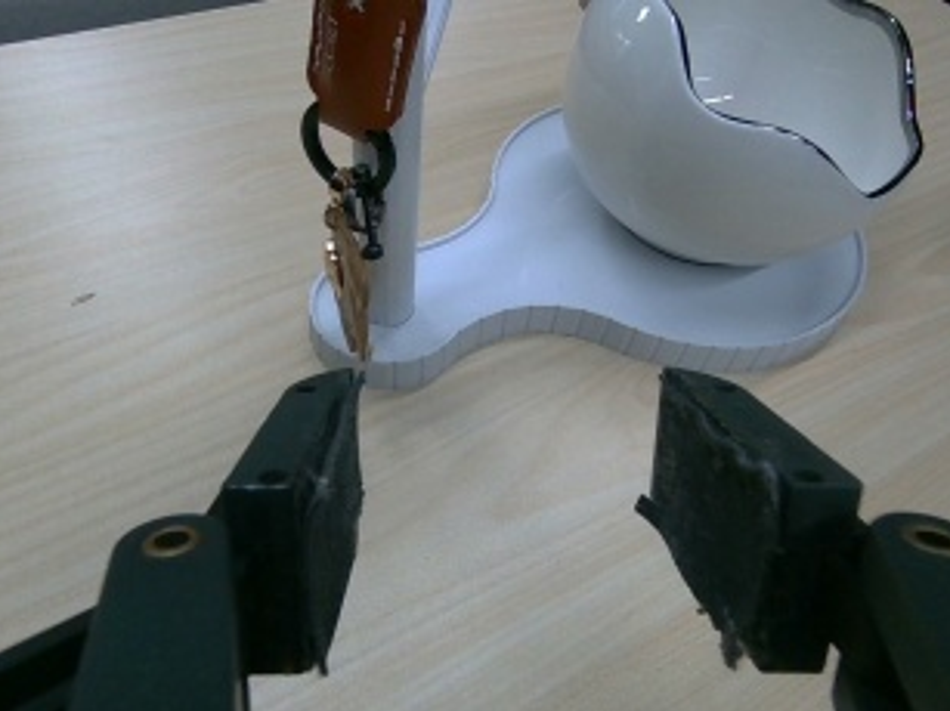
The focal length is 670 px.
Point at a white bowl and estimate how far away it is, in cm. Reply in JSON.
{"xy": [744, 131], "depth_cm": 20.4}
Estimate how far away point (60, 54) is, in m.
0.353
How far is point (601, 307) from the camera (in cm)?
25.7
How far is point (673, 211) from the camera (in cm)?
23.5
